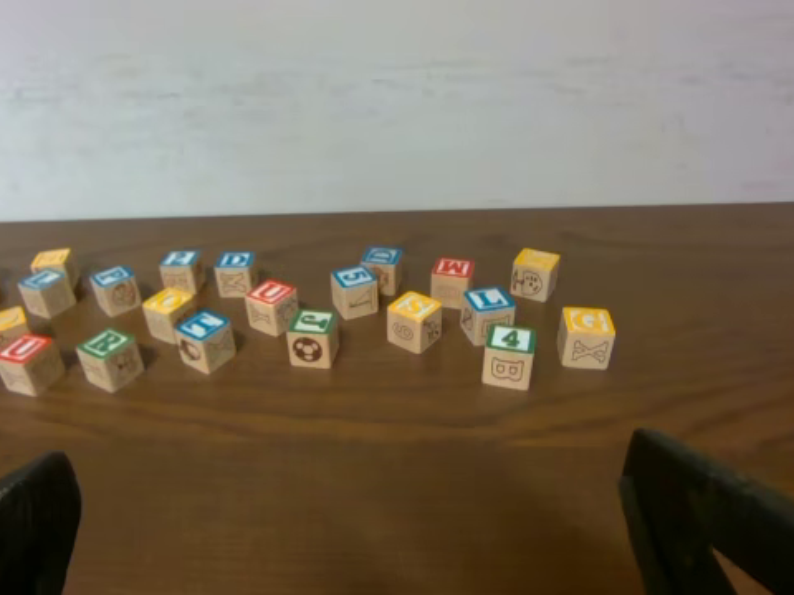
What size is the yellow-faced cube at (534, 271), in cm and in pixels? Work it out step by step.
Physical size: about 3.8 cm
Edges: (529, 297), (538, 252)
Size in pixels = sqrt((538 - 529)^2 + (297 - 252)^2) = 46 px
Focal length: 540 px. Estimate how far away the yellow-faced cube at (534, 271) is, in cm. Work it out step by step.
Distance from the camera = focal length * physical size / size in pixels = 540 * 3.8 / 46 = 44.6 cm
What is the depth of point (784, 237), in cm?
50.8
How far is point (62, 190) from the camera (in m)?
0.64
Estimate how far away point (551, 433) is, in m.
0.32
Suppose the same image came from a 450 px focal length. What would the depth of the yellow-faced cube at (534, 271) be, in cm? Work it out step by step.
Distance from the camera = focal length * physical size / size in pixels = 450 * 3.8 / 46 = 37.2 cm
